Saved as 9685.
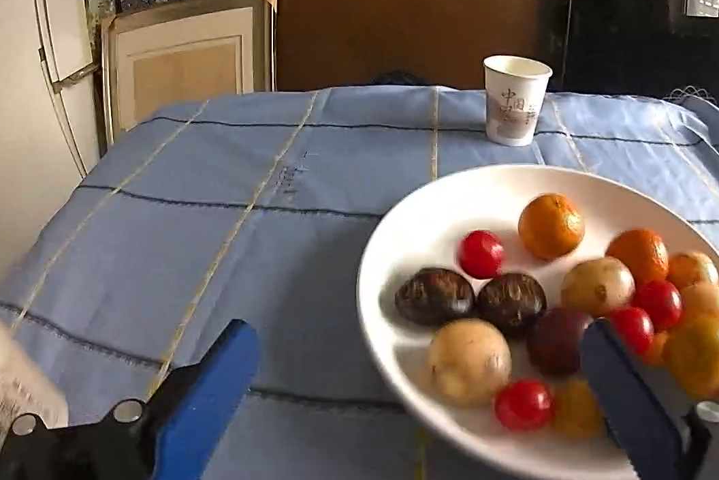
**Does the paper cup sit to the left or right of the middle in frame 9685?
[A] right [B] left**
A

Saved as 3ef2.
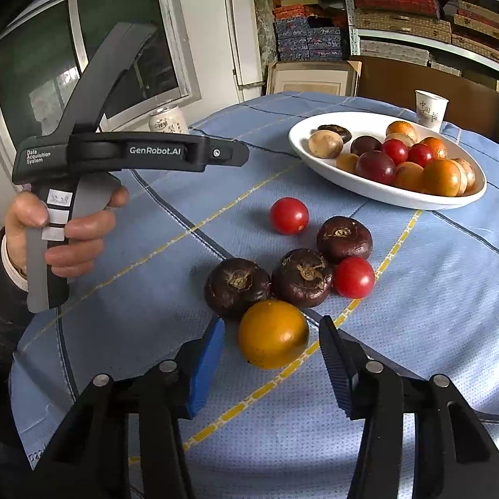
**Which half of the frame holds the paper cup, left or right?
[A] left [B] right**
B

